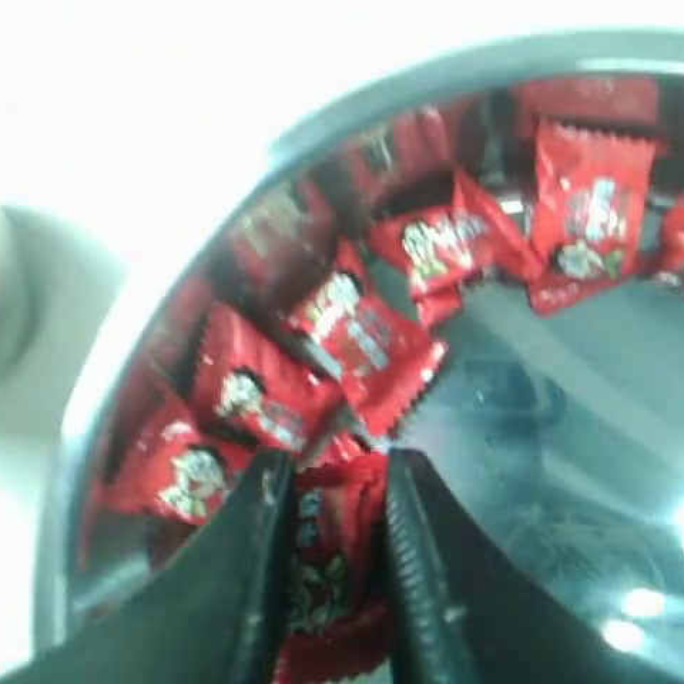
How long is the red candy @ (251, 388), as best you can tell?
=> 33 mm.
